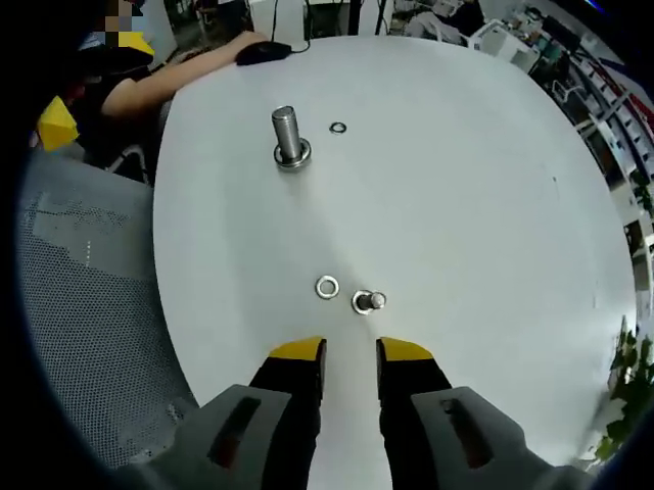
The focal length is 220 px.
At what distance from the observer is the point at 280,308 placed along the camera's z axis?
0.166 m

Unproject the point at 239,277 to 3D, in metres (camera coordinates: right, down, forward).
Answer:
(-0.089, 0.029, 0.172)

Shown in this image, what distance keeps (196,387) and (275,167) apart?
0.781ft

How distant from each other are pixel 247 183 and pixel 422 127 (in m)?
0.216

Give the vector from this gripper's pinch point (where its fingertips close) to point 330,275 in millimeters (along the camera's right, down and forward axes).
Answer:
(-20, -30, 48)

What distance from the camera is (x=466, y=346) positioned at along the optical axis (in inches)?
6.27

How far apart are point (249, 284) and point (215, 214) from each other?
81 mm

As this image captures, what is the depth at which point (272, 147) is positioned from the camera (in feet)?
0.693

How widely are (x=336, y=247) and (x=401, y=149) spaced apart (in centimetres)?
13.2

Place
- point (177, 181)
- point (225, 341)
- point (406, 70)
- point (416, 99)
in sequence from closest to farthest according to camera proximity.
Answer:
point (225, 341), point (177, 181), point (416, 99), point (406, 70)

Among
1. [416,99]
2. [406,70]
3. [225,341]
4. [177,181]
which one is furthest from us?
[406,70]

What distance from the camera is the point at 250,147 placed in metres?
0.212

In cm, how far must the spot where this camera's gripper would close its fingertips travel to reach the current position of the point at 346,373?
5.6

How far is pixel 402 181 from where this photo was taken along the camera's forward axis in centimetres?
20.3

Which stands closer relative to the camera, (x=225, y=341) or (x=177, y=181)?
(x=225, y=341)

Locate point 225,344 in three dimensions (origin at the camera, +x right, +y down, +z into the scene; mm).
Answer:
(-102, 88, 154)

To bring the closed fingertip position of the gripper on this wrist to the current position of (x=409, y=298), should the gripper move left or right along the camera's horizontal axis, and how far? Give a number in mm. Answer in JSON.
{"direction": "right", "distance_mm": 45}

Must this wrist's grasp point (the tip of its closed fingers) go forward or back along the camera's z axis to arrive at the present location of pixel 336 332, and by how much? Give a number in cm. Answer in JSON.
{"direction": "forward", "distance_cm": 3.5}

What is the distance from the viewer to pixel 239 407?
0.046 m

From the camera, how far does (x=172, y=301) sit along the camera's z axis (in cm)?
16.1

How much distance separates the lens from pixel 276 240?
0.598 ft

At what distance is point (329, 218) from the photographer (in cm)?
18.9

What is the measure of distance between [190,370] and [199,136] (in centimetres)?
28.4

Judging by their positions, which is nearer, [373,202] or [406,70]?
[373,202]

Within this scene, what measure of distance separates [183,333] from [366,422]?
187mm

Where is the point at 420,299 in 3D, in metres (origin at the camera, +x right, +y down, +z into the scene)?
(0.067, 0.047, 0.171)

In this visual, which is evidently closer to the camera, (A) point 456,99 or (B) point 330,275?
(B) point 330,275
